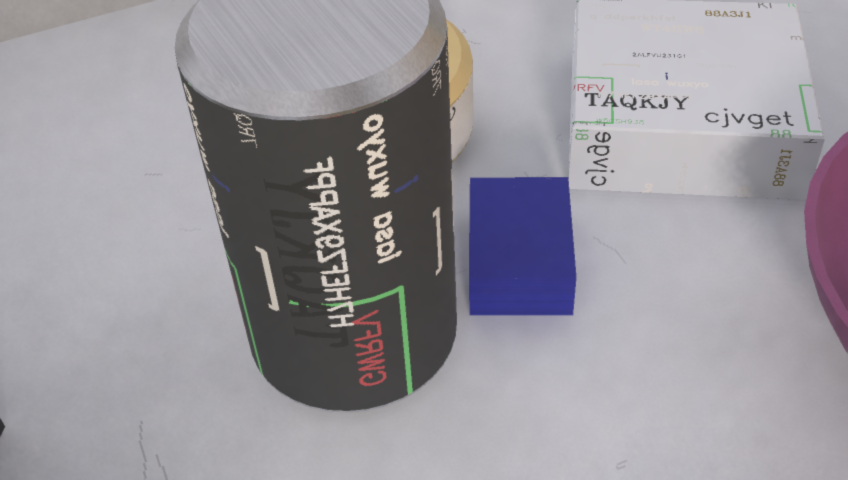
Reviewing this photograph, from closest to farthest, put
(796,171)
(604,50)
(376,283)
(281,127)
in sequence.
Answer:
(281,127)
(376,283)
(796,171)
(604,50)

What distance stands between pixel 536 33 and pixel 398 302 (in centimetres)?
20.1

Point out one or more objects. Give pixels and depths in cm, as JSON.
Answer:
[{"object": "box", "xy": [692, 99], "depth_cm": 37.5}]

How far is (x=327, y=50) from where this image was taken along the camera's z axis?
24.9 centimetres

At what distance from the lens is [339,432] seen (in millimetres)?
322

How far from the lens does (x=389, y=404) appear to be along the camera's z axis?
32.3cm

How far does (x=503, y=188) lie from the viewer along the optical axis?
364 mm

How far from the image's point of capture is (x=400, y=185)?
0.867ft

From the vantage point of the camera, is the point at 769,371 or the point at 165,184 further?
the point at 165,184

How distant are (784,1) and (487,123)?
150mm

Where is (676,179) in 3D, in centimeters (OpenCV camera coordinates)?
(8.9, -2.1, 37.9)

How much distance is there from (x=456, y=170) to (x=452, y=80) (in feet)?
0.118

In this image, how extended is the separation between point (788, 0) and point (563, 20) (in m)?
0.098

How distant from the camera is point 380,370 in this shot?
310 millimetres

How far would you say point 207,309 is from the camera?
0.357 metres

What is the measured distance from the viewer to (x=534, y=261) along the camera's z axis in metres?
0.341

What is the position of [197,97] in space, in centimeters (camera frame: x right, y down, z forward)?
(-5.2, -3.3, 25.0)

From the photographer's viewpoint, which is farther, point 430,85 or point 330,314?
point 330,314
